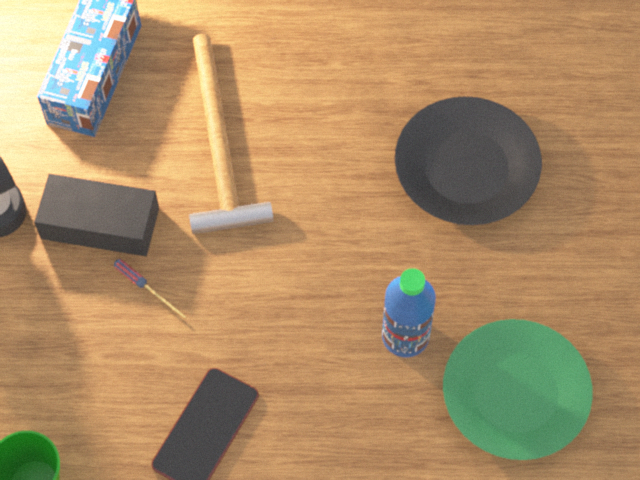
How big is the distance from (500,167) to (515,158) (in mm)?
24

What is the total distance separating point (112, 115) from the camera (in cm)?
208.6

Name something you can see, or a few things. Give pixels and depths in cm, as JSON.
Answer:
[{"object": "plate", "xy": [517, 389], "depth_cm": 190.1}, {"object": "bottle", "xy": [408, 314], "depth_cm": 181.0}]

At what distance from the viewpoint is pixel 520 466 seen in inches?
73.25

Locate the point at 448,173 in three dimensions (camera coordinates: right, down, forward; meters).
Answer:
(0.176, -0.091, 2.038)

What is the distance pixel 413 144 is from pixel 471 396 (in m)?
0.37

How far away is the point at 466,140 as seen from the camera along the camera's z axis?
2.06 meters

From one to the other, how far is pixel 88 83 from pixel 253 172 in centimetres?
25.4

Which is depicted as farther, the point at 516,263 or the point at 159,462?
the point at 516,263

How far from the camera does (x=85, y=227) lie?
6.403 feet

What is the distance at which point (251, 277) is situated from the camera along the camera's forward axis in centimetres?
197.6

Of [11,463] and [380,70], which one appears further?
[380,70]

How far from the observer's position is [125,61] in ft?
6.95

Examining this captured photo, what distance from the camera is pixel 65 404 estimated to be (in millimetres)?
1899

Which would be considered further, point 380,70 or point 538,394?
point 380,70

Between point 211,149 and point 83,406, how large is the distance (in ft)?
1.30

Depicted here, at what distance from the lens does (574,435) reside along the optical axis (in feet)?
6.10

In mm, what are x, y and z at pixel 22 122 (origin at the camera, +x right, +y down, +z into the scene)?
(-415, -164, 2081)
